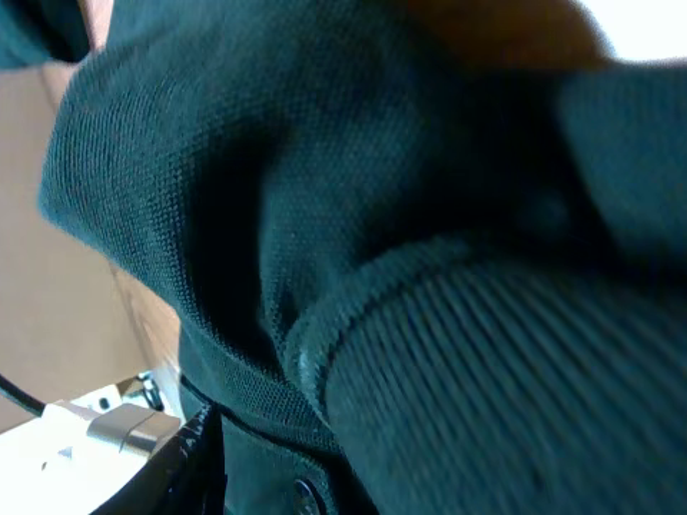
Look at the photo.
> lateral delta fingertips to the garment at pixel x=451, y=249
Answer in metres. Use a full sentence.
With respect to the gripper tips, the lateral displacement of the garment at pixel x=451, y=249 is 0.022 m right.
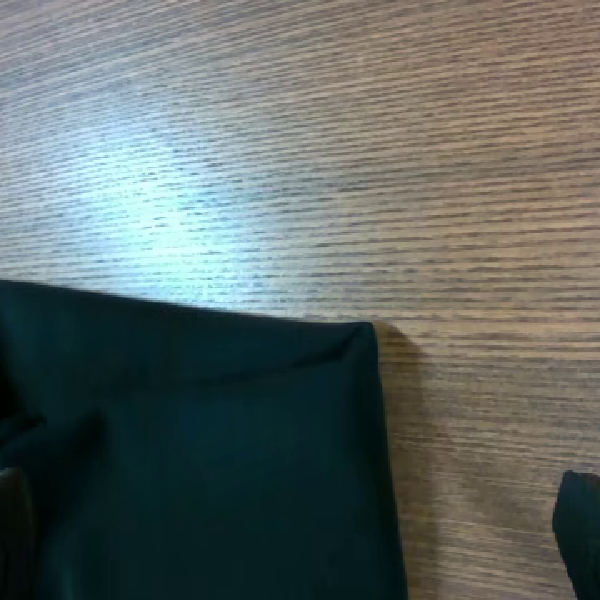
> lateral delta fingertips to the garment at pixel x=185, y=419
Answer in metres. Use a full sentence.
With respect to the gripper tips, the lateral displacement of the garment at pixel x=185, y=419 is 0.042 m left.
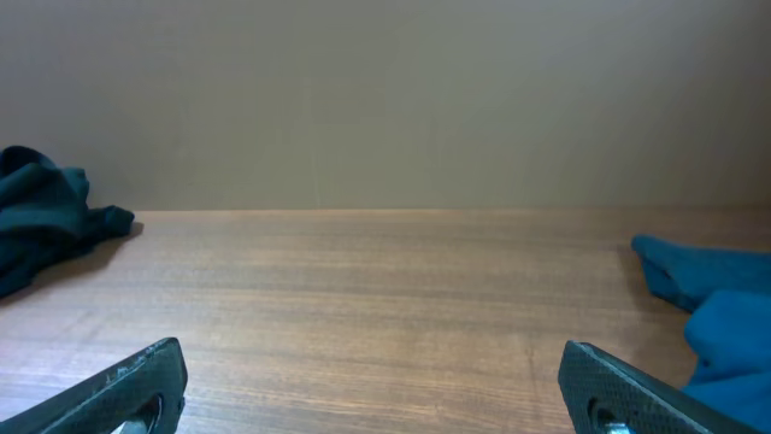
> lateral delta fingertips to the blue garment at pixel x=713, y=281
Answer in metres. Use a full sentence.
With respect to the gripper tips, the lateral displacement of the blue garment at pixel x=713, y=281 is 0.286 m right.
